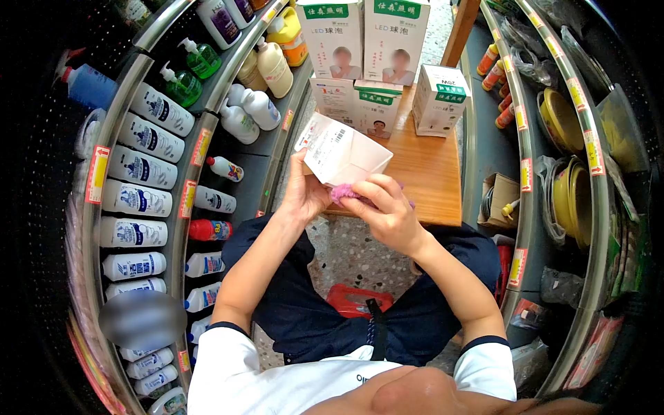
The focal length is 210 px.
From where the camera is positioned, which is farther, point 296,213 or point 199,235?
point 199,235

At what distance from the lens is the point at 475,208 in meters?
0.69

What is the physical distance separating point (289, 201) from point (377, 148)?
154 millimetres

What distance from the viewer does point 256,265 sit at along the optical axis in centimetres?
32.3

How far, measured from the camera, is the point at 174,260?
408mm

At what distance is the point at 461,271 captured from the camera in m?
0.30

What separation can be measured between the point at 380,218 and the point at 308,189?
15.7cm

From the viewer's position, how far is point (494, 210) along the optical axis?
0.59m

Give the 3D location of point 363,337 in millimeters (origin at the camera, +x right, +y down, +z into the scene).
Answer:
(47, 272, 397)

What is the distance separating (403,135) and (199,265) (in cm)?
72.7

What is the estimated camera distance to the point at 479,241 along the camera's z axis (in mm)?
365

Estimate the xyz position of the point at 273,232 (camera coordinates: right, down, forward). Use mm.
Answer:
(-110, 36, 328)

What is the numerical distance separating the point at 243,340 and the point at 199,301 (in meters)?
0.51

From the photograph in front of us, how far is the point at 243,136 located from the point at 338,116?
471 mm

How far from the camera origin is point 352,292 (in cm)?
78.6

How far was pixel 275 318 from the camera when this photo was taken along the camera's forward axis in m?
0.45

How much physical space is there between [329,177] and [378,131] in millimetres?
225

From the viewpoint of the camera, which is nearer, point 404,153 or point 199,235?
point 404,153

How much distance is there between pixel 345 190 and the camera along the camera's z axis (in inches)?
10.80

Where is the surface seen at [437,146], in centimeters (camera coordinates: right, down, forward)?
(22.0, -14.8, 44.0)

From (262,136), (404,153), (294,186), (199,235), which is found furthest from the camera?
(262,136)

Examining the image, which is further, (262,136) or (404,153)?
(262,136)

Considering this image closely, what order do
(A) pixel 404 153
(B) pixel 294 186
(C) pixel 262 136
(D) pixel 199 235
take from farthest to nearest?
(C) pixel 262 136
(D) pixel 199 235
(A) pixel 404 153
(B) pixel 294 186
